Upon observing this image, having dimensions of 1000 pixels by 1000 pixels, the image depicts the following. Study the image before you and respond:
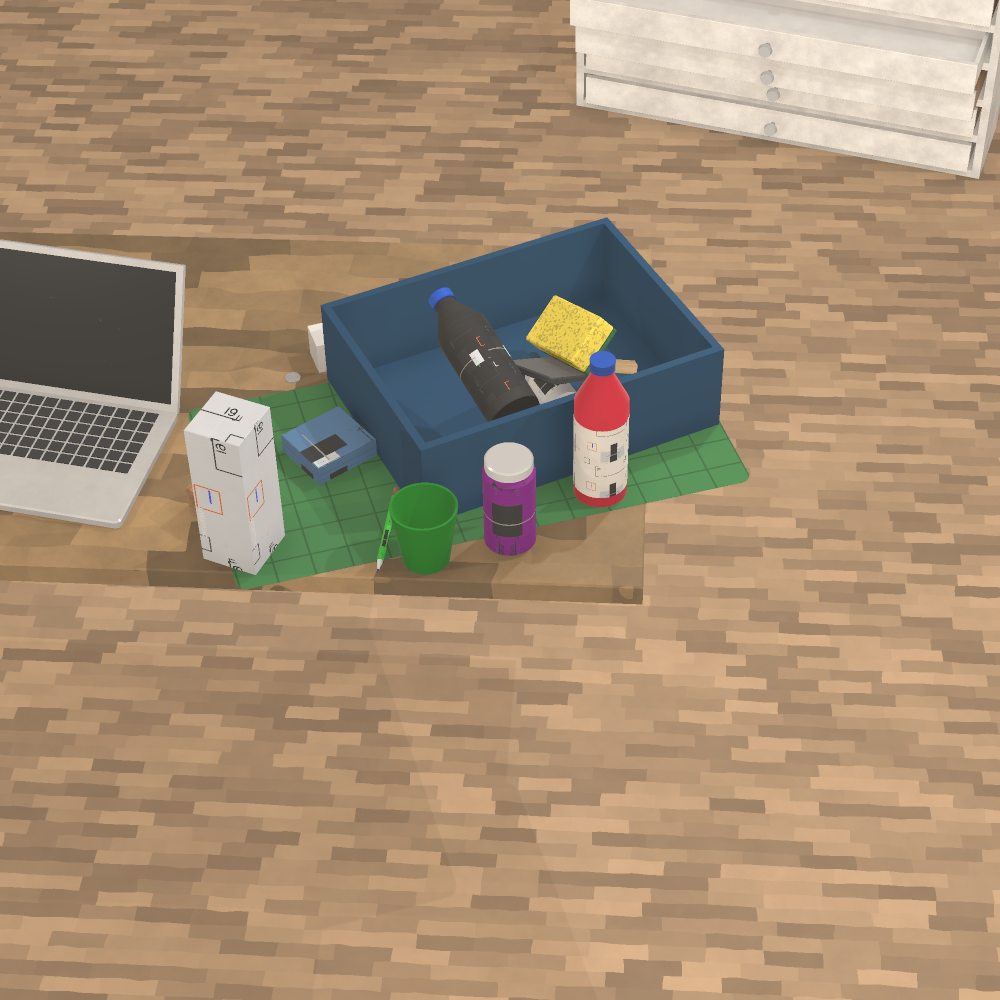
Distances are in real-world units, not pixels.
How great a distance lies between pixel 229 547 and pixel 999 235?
2.25 m

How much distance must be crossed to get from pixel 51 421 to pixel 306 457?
33.6 cm

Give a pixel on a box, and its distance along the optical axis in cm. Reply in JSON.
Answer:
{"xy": [329, 445], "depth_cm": 263.2}

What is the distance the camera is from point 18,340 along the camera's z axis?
2724mm

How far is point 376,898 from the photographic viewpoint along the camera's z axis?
3.13m

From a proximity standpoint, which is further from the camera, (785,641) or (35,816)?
(785,641)

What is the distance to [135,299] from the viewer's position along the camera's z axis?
267.3cm

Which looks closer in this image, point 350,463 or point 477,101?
point 350,463

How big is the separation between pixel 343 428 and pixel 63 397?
36.8 cm

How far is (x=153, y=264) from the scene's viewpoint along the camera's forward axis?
265.5 cm

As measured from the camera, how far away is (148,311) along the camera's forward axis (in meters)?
2.67

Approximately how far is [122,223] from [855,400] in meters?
1.50

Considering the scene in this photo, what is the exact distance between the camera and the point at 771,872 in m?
3.16

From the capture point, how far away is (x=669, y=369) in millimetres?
2588

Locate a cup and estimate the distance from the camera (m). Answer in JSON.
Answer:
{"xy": [424, 525], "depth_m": 2.534}

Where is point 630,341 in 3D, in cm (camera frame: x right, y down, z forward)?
(16.8, -20.5, 280.7)

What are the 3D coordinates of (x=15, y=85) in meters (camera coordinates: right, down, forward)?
(-1.049, -0.897, 4.706)

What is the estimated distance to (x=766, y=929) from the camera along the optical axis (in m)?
3.08

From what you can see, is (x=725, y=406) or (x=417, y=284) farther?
(x=725, y=406)
